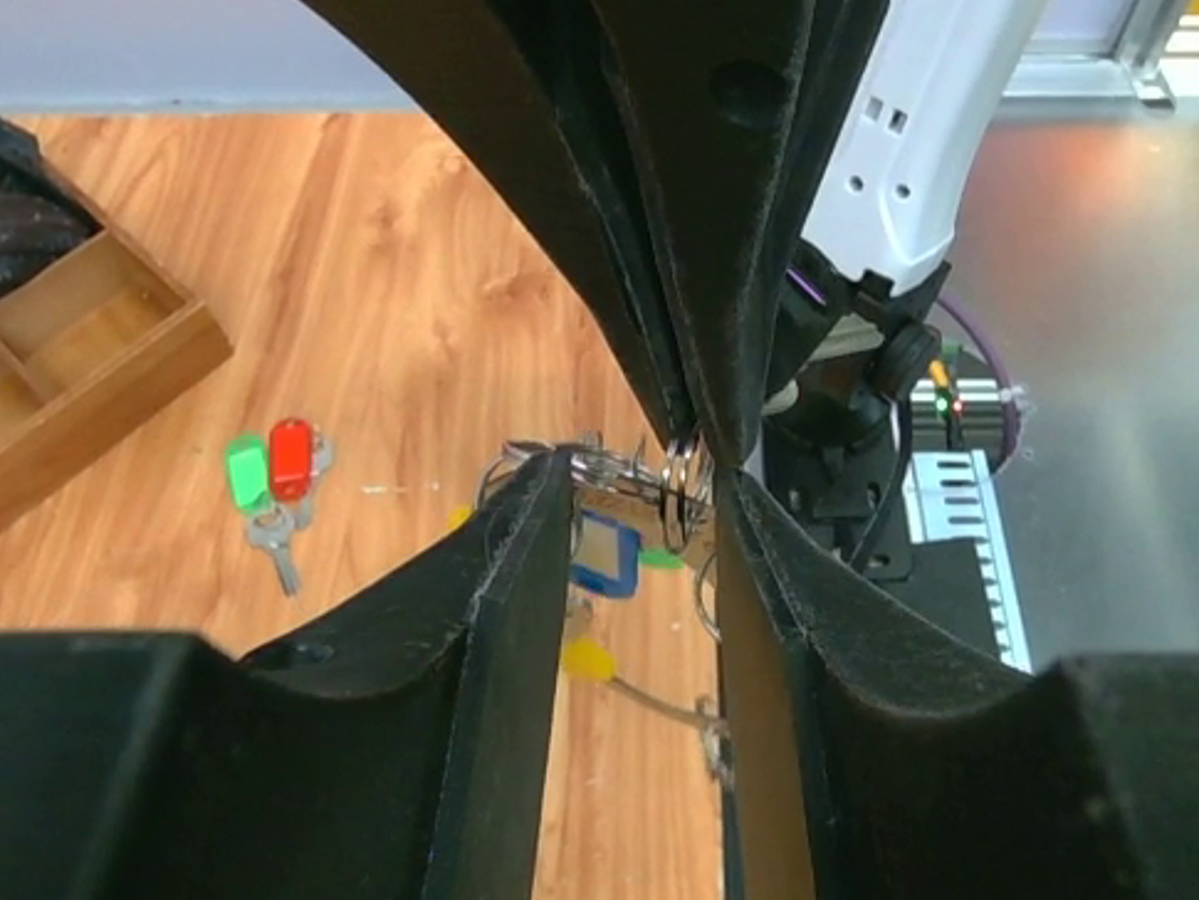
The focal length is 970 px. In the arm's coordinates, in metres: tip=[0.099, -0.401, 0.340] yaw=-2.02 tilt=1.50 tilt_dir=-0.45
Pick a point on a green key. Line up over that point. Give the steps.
Green key: pixel (248, 451)
Where the gripper would land: (636, 479)
Offset right in the picture ≈ -0.229 m
Offset up in the picture ≈ 0.187 m
Picture right, in the arm's axes = (cos(yaw), sin(yaw)) = (cos(-2.02), sin(-2.02)) = (-0.434, -0.901)
Picture up, in the arm's axes = (-sin(yaw), cos(yaw)) = (0.901, -0.434)
Move = offset right × picture right + offset up × picture up = -0.229 × (-0.434, -0.901) + 0.187 × (0.901, -0.434) = (0.268, 0.125) m
Target = tip + move = (0.099, -0.401) + (0.268, 0.125) = (0.367, -0.276) m
Length of the move = √(0.268² + 0.125²) = 0.296 m
Lined up to begin with (within 0.02 m)? 0.296 ≥ 0.02, so no
